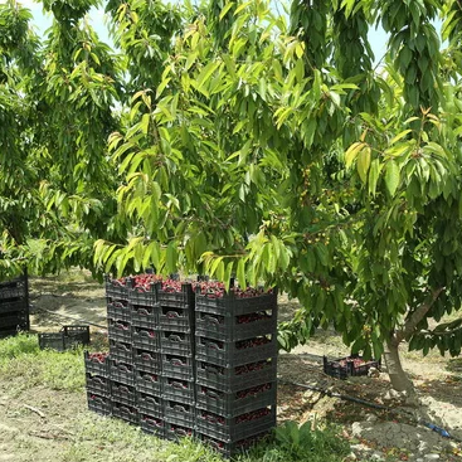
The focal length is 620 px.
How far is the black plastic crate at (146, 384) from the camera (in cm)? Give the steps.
Edge pixels: (135, 383), (161, 383)
Actual size ≈ 21.7 cm
Size in pixels = 161 - 135 = 26 px
Distance = focal length * actual size / size in pixels = 620 * 21.7 / 26 = 517.5 cm
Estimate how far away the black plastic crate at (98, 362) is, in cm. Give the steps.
Edge pixels: (96, 352), (96, 375)
Actual size ≈ 21.2 cm
Size in pixels = 375 - 352 = 23 px
Distance = focal length * actual size / size in pixels = 620 * 21.2 / 23 = 571.5 cm
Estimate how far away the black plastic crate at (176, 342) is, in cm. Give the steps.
Edge pixels: (160, 343), (193, 343)
Actual size ≈ 25.6 cm
Size in pixels = 193 - 160 = 33 px
Distance = focal length * actual size / size in pixels = 620 * 25.6 / 33 = 481.0 cm
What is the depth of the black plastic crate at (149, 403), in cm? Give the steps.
Edge pixels: (136, 401), (163, 409)
Actual size ≈ 23.0 cm
Size in pixels = sqrt((163 - 136)^2 + (409 - 401)^2) = 28 px
Distance = focal length * actual size / size in pixels = 620 * 23.0 / 28 = 509.3 cm
